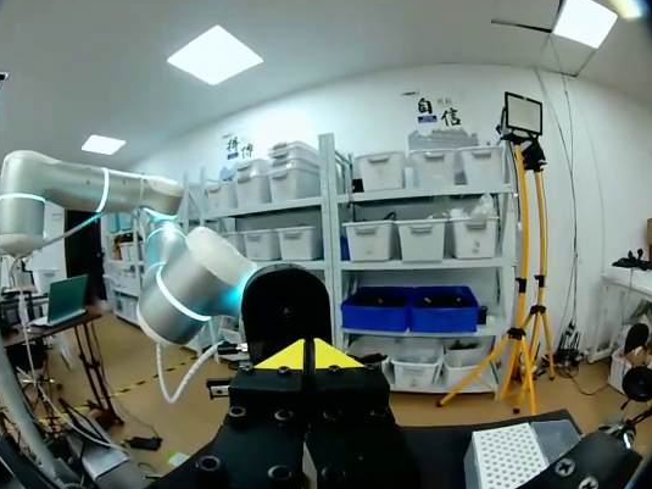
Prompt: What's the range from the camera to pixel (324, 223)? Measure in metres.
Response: Close to 1.633 metres.

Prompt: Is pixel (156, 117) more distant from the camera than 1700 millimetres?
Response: Yes.

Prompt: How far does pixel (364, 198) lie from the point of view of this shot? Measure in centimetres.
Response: Around 152.1 centimetres.

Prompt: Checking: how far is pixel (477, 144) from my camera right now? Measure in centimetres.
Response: Approximately 169.2 centimetres.

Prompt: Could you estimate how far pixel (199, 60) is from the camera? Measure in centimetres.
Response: It's 149.6 centimetres away.

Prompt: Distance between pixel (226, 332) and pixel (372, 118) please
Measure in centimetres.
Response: Around 226.0 centimetres.

